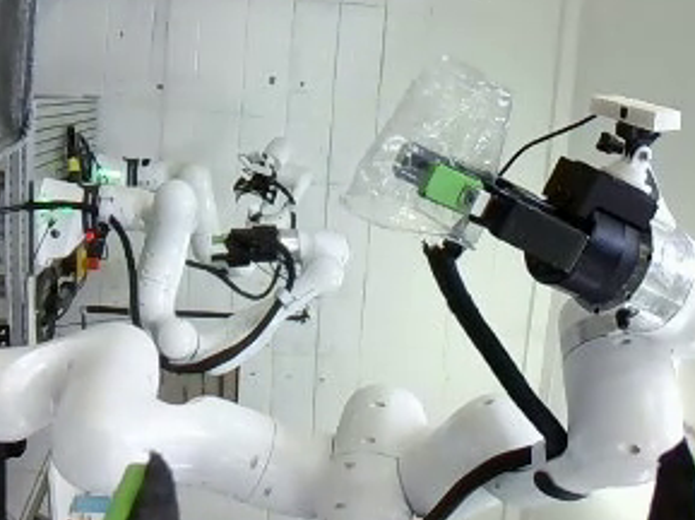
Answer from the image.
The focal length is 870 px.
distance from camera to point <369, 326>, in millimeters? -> From the lens, point <369, 326> is about 4077 millimeters away.
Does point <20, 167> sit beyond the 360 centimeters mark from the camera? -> Nope
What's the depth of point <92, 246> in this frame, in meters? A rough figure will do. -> The depth of point <92, 246> is 2.24 meters.
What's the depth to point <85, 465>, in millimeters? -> The z-distance from the camera to point <85, 465> is 880 millimeters.
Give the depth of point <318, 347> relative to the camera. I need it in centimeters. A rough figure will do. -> The distance between the lens and point <318, 347> is 408 centimeters.
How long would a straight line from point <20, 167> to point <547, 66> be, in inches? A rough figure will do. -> From point <20, 167> to point <547, 66> it is 107 inches.
